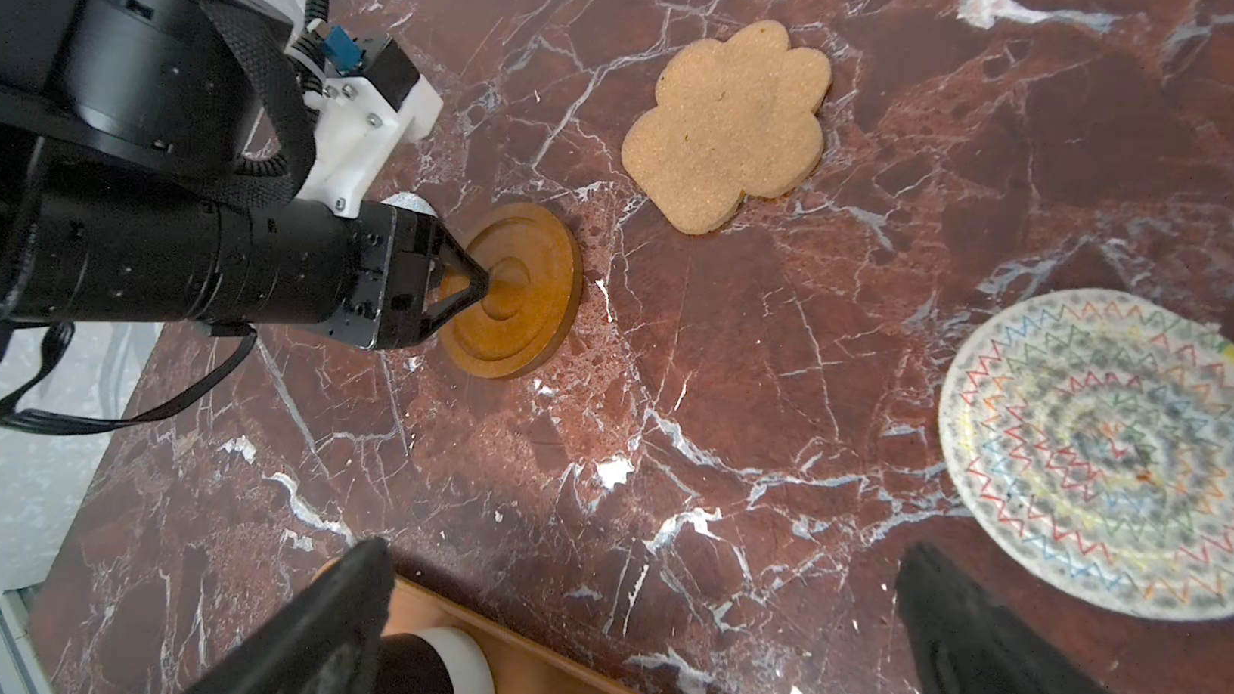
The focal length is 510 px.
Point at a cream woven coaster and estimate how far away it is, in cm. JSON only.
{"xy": [1133, 453], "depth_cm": 18.3}
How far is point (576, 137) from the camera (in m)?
0.356
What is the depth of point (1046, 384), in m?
0.200
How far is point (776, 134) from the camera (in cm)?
28.1
